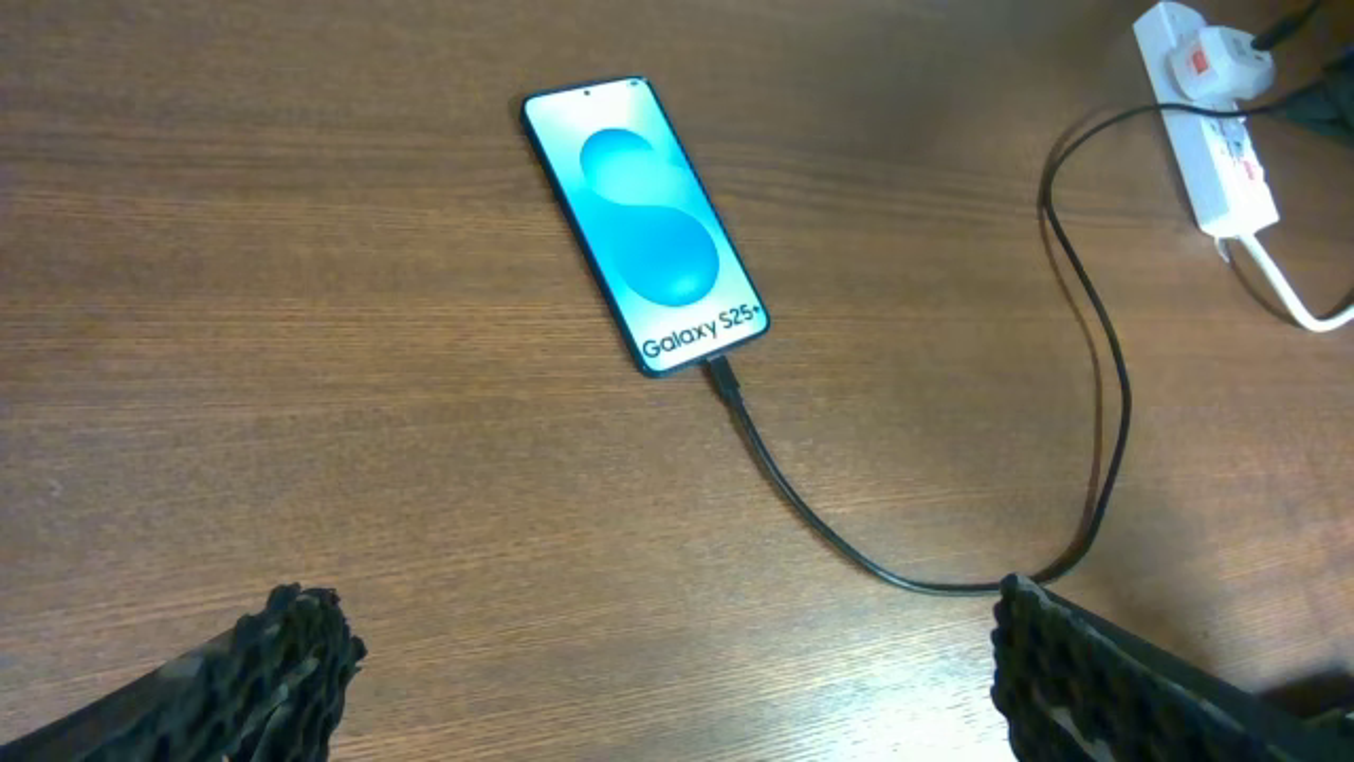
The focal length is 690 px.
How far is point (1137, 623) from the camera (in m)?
0.384
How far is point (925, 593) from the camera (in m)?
0.343
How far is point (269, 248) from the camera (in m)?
0.286
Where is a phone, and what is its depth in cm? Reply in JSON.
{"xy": [688, 310], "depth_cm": 33.4}
